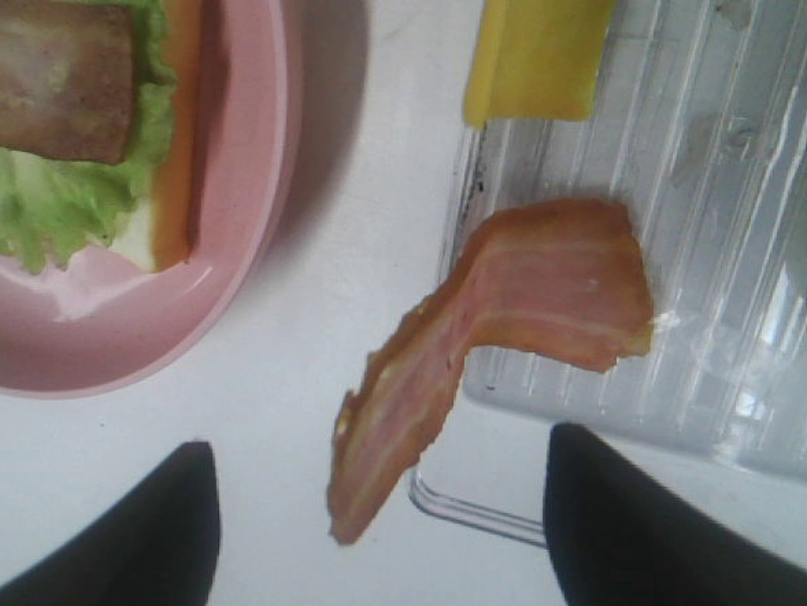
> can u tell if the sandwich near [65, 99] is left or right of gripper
left
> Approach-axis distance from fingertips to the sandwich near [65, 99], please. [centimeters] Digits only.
10.0
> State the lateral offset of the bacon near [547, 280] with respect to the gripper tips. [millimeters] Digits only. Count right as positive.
51
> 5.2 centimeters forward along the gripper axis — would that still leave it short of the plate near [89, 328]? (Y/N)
Y.
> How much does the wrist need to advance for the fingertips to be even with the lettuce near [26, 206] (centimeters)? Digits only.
11.1
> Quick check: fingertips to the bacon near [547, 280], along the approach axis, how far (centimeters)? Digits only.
7.8
